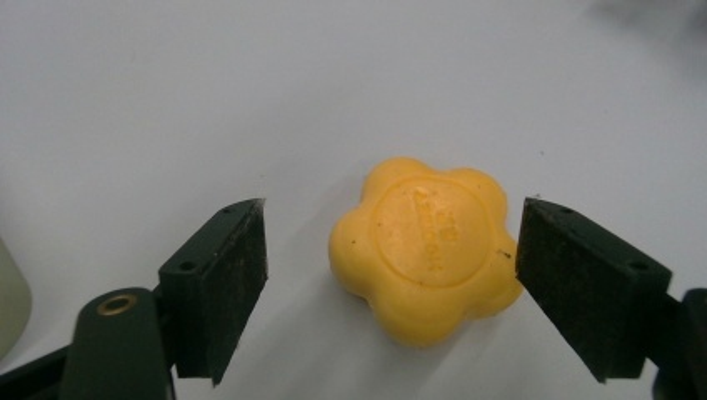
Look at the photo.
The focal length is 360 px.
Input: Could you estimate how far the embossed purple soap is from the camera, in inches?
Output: no embossed purple soap visible
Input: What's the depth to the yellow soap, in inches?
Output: approx. 4.6 inches
